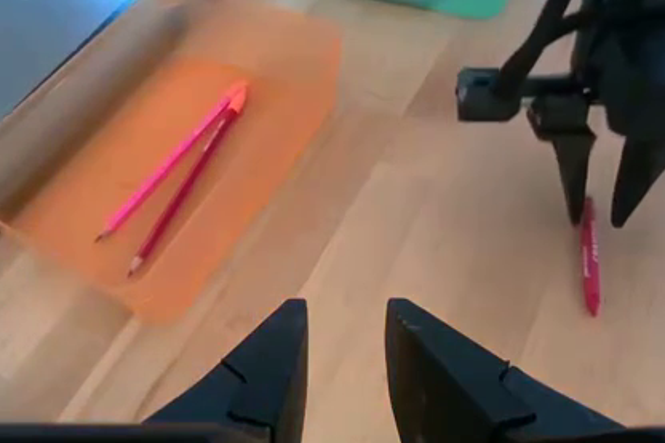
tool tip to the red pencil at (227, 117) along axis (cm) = 34.9
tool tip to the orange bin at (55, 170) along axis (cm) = 32.6
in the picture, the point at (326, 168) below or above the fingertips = above
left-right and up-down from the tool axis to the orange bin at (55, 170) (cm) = left 21.4 and down 3.5
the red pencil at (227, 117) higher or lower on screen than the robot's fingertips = higher
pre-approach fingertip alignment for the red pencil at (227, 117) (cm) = left 7.1 and up 0.5
